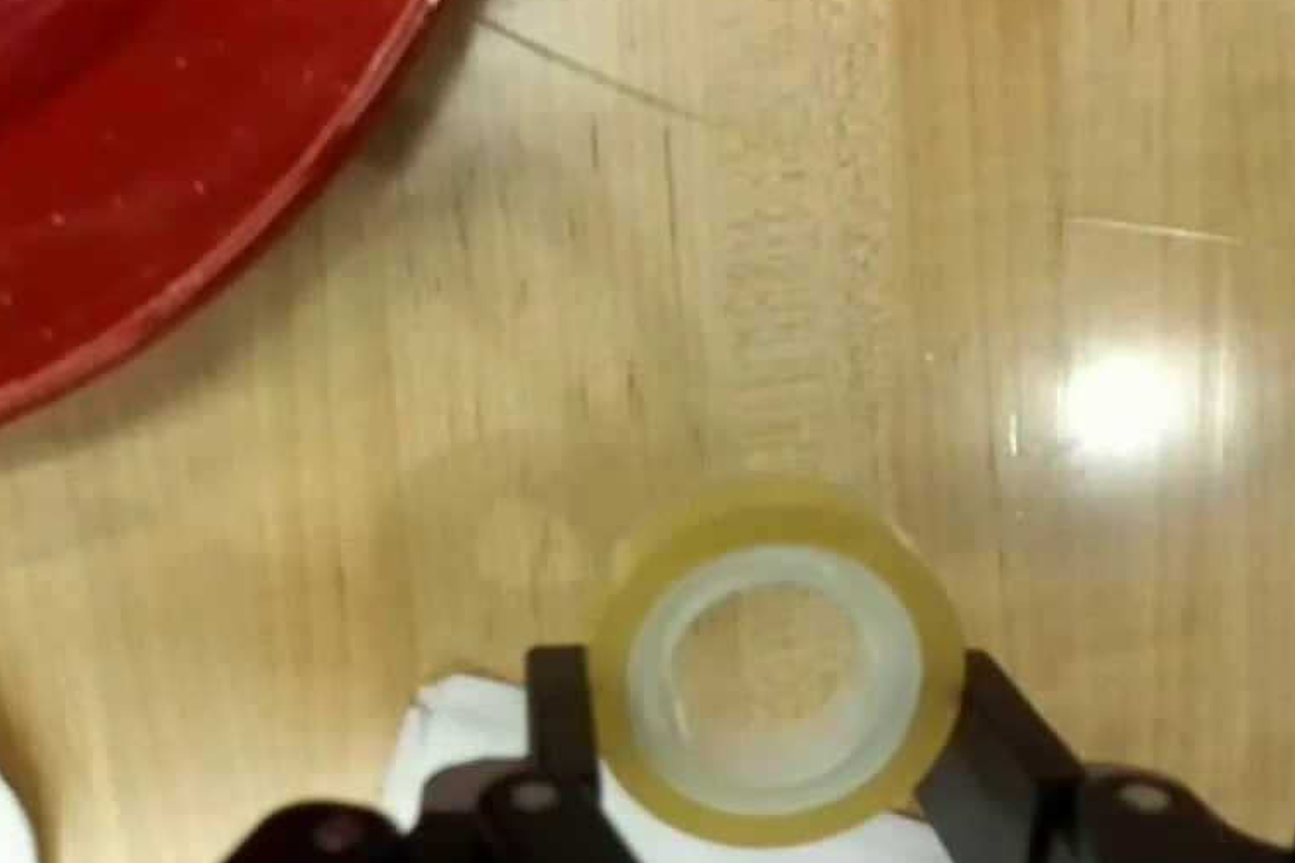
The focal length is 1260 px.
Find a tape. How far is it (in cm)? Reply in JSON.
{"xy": [751, 536], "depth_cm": 15.8}
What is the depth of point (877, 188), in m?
0.198
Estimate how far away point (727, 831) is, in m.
0.167
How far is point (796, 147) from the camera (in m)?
0.196
